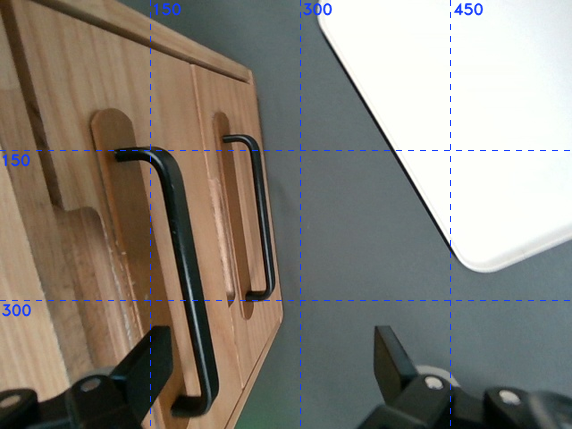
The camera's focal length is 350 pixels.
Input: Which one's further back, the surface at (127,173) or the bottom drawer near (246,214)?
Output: The bottom drawer near (246,214).
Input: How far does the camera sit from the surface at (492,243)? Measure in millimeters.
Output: About 417 mm.
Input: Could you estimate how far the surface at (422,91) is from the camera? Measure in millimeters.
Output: About 394 mm.
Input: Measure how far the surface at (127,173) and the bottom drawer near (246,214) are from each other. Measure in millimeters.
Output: About 186 mm.
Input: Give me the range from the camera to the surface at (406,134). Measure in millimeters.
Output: About 409 mm.
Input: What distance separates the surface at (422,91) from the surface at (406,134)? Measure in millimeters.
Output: About 51 mm.
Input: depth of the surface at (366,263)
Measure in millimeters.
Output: About 461 mm.
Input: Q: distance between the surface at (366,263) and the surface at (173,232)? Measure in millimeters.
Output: About 326 mm.
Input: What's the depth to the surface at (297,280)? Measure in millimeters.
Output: About 491 mm.
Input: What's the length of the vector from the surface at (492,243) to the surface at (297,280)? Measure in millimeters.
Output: About 254 mm.
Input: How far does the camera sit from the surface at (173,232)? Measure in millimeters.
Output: About 185 mm.
